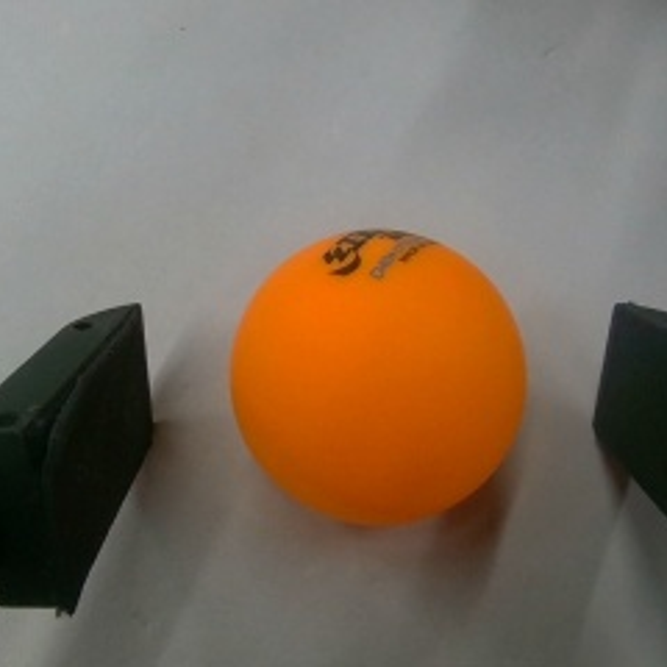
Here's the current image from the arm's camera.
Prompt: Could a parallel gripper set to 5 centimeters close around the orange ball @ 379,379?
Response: yes

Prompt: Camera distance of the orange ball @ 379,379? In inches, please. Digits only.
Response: 2.6

